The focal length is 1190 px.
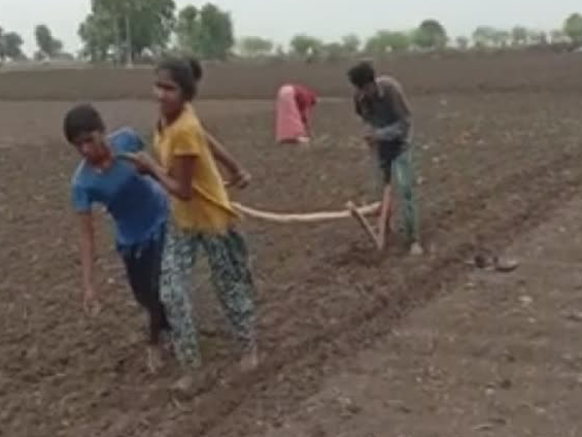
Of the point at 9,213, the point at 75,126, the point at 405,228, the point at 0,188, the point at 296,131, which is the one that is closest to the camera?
the point at 75,126

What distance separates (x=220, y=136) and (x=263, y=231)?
35.2ft

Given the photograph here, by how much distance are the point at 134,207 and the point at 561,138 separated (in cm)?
1261

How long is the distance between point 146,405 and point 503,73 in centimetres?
3531

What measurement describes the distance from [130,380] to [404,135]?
344cm

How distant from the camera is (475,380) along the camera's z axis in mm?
5915

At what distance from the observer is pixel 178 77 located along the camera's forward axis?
5498mm

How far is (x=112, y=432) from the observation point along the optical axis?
518cm

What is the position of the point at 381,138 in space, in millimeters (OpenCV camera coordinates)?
(661, -582, 8695)

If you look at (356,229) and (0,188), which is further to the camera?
(0,188)

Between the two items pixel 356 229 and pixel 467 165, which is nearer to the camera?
pixel 356 229

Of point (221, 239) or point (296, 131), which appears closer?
point (221, 239)

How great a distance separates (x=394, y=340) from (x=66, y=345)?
1.83 m

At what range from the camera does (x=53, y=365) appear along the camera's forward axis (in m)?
6.37

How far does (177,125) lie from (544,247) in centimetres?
444

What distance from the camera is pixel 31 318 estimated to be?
7.48 m

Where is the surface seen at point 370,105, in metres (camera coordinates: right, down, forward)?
(0.58, -0.82, 8.72)

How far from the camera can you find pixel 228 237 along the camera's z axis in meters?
5.85

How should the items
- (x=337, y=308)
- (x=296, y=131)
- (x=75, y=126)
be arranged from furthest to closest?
(x=296, y=131), (x=337, y=308), (x=75, y=126)

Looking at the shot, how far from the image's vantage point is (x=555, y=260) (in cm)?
870

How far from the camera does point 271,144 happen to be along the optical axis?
18319 mm

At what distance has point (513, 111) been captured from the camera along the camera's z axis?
24.1 metres

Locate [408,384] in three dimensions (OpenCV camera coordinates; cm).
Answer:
(57, 81, 585)
